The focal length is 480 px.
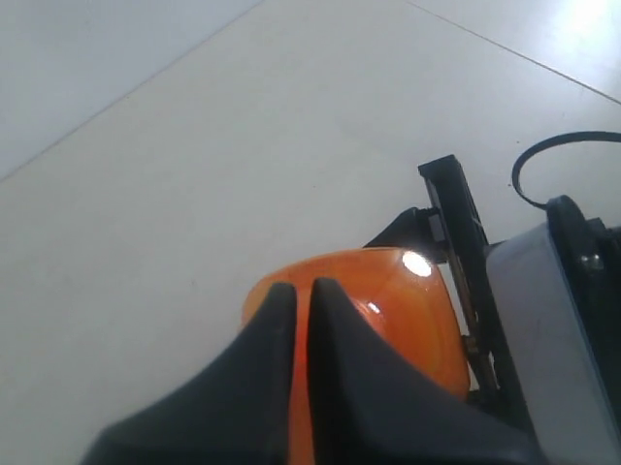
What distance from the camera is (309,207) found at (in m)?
0.422

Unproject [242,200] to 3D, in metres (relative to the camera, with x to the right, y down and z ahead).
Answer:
(-0.059, -0.009, 0.426)

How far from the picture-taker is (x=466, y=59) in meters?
0.508

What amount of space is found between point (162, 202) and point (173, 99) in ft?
0.385

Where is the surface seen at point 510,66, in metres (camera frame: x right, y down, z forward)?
(0.212, -0.151, 0.504)

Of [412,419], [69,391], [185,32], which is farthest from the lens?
[185,32]

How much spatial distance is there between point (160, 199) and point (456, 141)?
0.919 ft

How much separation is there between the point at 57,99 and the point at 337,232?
0.924 feet

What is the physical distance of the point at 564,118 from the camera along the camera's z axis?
473 mm

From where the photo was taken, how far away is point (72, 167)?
437mm

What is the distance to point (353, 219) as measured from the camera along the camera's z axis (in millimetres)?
417

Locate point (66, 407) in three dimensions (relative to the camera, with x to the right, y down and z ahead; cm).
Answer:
(-17.0, 13.9, 33.9)

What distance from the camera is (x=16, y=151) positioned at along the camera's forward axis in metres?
0.430

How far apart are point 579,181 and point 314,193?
0.241m

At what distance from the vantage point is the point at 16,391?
0.341 metres

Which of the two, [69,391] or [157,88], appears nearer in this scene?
[69,391]

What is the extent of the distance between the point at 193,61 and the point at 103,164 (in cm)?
14.5

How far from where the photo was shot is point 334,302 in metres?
0.104

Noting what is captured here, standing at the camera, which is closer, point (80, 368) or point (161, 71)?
point (80, 368)

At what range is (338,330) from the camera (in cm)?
9.0

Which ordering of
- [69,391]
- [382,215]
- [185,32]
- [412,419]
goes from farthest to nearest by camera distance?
[185,32]
[382,215]
[69,391]
[412,419]

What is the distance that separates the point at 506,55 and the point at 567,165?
0.465ft

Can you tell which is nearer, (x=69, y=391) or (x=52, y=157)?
(x=69, y=391)
